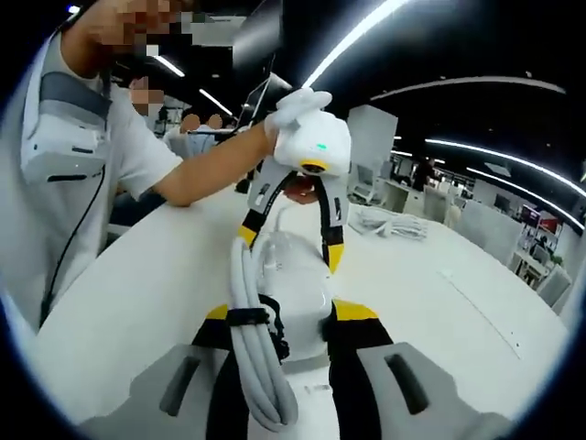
Input: What's the distance between the surface at x=380, y=200 and the surface at x=392, y=203? Tell me briefly.
Output: ~241 mm
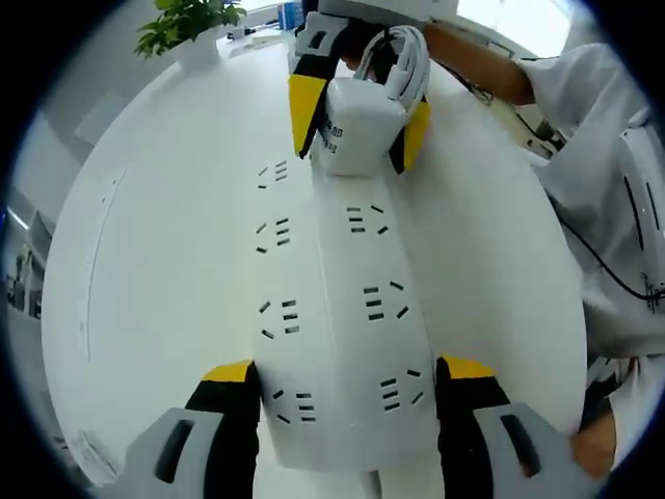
Input: What's the distance between the surface at x=222, y=313 and the surface at x=188, y=244? Tell me briefly.
Output: ~69 mm
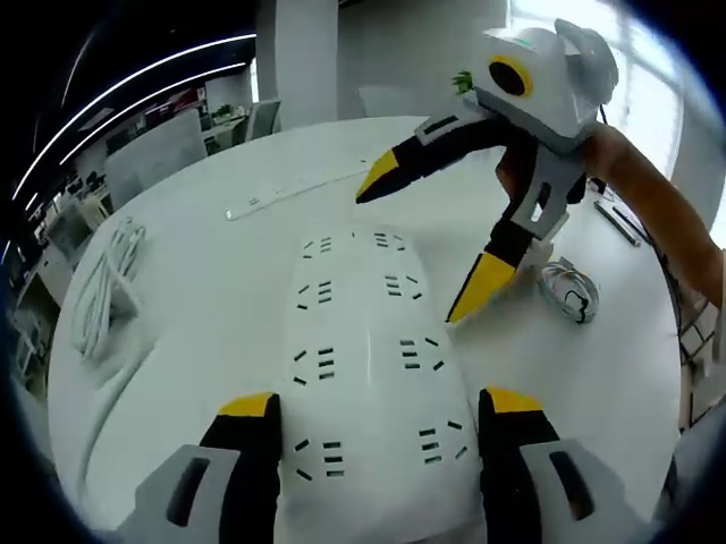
Input: What's the distance between the surface at x=192, y=417 and the surface at x=289, y=181? Tell me briefly.
Output: ~333 mm
